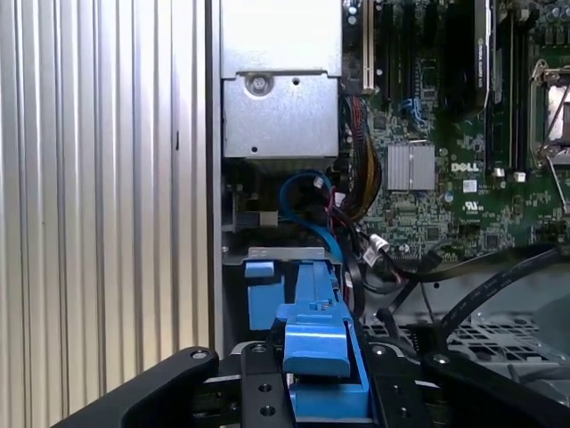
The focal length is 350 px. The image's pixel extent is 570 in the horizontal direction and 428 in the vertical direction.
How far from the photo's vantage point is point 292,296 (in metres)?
0.21

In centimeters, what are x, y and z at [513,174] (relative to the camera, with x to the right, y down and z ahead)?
(20.9, -4.0, 32.0)

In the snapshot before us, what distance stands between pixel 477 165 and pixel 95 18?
40.6 cm

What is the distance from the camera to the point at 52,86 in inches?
13.92

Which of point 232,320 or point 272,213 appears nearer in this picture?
point 232,320

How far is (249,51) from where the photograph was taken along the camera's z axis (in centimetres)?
18.8

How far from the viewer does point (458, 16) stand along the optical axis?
0.956ft

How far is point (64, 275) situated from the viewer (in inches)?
14.02

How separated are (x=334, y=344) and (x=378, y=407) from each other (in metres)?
0.02

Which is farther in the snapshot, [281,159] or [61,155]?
[61,155]

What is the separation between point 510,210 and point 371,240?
173mm

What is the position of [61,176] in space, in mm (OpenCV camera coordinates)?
(-228, -43, 356)

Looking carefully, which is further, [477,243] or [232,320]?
[477,243]

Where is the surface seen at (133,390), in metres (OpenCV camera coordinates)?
(-0.039, 0.044, 0.088)

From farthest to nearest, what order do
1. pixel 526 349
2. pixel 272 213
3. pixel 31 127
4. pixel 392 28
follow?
pixel 31 127, pixel 392 28, pixel 526 349, pixel 272 213

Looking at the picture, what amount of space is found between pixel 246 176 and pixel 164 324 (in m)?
0.21

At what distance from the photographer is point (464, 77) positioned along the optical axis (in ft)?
0.90

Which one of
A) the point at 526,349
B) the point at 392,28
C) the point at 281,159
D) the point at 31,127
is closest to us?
the point at 281,159

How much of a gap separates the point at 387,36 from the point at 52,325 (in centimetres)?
43.7

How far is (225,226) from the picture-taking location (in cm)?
20.9

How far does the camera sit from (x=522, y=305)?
13.80 inches

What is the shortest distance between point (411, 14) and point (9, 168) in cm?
42.3

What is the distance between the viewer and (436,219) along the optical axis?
335 mm
